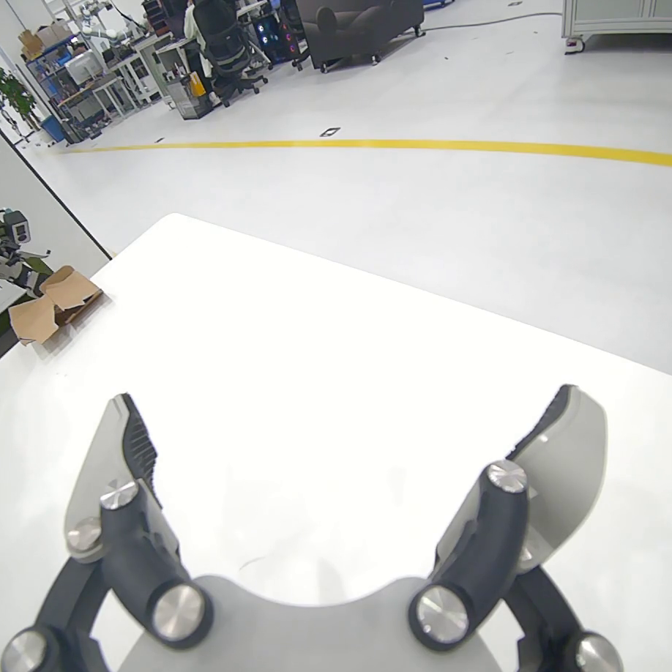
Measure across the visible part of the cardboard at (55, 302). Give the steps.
Real size ≈ 14.7 cm
Endpoints: (16, 334), (86, 277)
Apparent size = sqrt((86 - 16)^2 + (334 - 277)^2) = 90 px
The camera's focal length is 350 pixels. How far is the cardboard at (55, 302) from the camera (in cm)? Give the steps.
Distance from the camera = focal length * real size / apparent size = 350 * 14.7 / 90 = 57.2 cm
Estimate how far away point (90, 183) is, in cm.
278.6
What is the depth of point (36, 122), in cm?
348.4
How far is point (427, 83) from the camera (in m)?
2.19
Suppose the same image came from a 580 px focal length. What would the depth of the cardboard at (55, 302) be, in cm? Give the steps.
Distance from the camera = focal length * real size / apparent size = 580 * 14.7 / 90 = 94.7 cm
